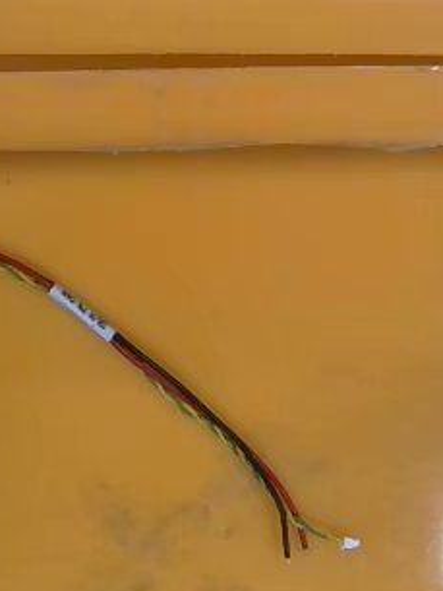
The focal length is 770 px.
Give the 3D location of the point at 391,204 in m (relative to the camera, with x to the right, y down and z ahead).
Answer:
(0.050, -0.027, 0.229)

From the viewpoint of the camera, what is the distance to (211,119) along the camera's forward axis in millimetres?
151

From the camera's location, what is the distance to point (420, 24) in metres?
0.149

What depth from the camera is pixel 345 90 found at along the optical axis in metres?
0.151

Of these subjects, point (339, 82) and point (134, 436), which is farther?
point (134, 436)

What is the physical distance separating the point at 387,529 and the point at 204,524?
6.2 centimetres

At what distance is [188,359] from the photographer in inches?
9.40

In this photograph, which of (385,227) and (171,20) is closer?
(171,20)

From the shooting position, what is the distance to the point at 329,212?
0.228 meters

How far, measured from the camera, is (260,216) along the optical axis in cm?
22.6

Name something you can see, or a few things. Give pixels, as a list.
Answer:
- cable (82,314)

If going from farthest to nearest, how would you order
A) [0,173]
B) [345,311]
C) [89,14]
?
1. [345,311]
2. [0,173]
3. [89,14]

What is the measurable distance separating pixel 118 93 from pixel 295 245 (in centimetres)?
9.6

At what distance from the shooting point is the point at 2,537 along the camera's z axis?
9.98 inches

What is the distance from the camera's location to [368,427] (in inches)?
9.96

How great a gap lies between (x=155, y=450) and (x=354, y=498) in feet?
0.226

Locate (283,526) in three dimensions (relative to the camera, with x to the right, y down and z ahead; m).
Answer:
(0.020, 0.077, 0.261)

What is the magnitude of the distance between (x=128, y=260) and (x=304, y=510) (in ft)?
0.342
